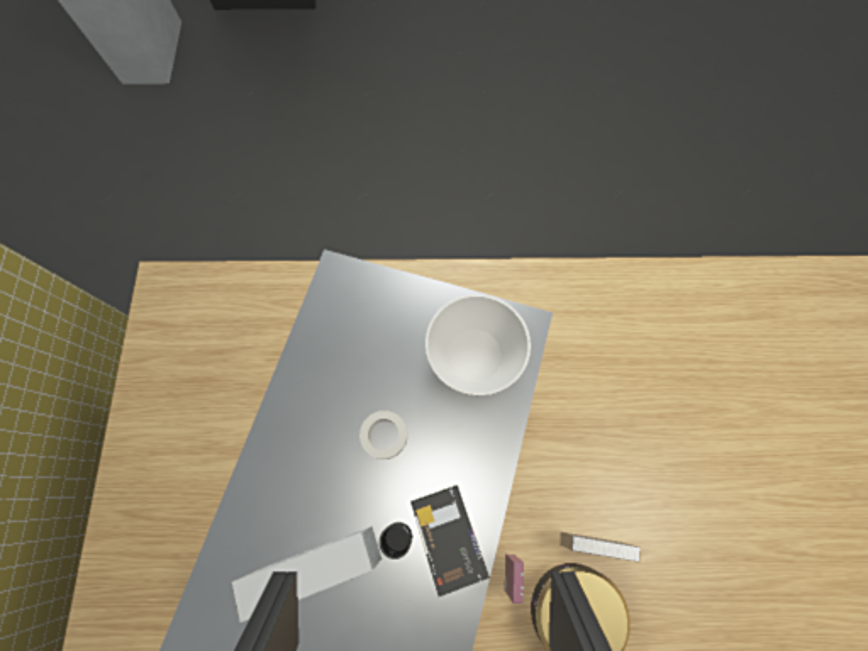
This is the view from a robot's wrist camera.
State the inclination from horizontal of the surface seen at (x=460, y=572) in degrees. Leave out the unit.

0

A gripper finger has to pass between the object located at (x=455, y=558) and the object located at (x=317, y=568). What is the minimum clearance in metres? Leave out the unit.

0.05

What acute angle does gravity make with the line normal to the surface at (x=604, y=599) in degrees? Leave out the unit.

0

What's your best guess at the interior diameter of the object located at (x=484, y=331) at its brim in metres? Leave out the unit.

0.10

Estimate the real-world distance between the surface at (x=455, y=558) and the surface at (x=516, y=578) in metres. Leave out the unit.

0.09

